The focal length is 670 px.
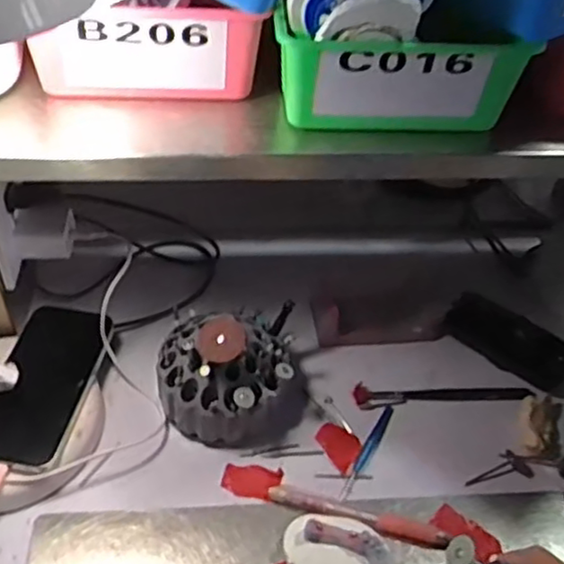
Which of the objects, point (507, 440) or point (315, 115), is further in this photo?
point (507, 440)

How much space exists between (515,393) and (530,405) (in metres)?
0.033

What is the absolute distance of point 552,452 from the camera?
0.569 m

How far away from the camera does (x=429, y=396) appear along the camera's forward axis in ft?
1.939

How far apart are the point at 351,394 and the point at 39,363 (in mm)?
259

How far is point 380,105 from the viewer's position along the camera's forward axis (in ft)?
1.329

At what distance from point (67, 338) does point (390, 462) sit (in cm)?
28.7

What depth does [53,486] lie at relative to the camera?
49.3cm

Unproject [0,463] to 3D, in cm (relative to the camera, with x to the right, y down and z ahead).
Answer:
(-20.1, 12.9, 47.7)

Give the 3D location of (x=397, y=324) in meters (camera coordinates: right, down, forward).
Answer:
(0.108, 0.040, 0.638)

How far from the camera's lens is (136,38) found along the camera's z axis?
1.291 feet

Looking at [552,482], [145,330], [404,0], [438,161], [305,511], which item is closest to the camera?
[404,0]

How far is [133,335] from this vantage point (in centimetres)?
61.3

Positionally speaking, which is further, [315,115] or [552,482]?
[552,482]

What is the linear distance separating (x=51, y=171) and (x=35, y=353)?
197 millimetres

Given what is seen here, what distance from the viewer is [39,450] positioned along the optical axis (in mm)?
479

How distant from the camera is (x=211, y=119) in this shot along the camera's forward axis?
1.438ft

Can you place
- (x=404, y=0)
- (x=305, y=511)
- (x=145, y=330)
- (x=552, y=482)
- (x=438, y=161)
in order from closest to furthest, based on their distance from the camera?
(x=404, y=0), (x=438, y=161), (x=305, y=511), (x=552, y=482), (x=145, y=330)

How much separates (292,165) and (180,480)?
26.4cm

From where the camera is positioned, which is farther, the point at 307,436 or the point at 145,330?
the point at 145,330

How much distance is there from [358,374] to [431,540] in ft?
0.534

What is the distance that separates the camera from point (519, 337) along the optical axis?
2.031ft

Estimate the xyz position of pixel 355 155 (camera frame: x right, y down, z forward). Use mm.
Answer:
(46, -80, 426)
